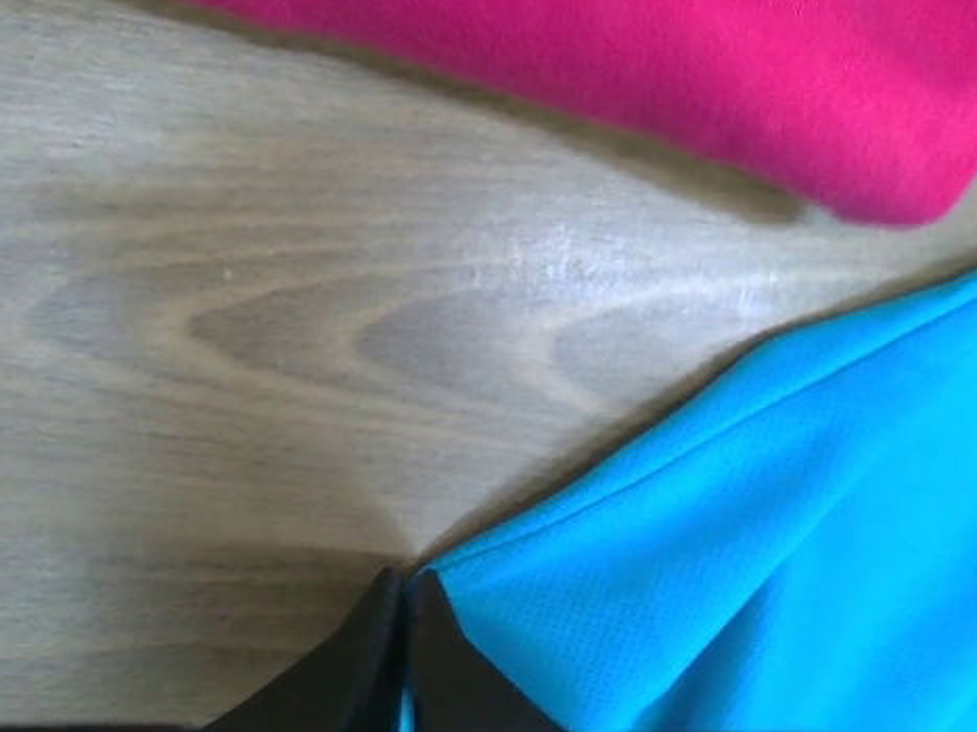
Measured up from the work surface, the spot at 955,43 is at 0.028 metres.
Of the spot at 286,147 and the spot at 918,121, the spot at 286,147 is lower.
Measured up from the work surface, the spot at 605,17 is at 0.030 metres.
